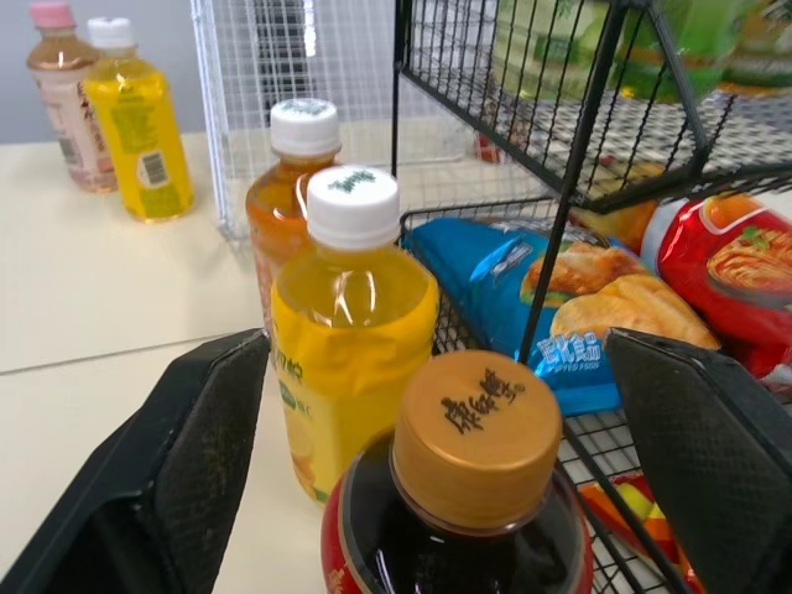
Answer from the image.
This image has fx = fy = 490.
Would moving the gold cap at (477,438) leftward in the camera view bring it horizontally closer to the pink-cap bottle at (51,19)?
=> yes
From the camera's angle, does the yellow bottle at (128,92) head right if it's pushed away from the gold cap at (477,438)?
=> no
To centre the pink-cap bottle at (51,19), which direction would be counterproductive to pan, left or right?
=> right
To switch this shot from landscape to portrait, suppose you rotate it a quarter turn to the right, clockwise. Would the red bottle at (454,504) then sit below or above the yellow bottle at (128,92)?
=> below
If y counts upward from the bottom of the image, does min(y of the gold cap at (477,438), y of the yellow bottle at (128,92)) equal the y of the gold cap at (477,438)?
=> yes
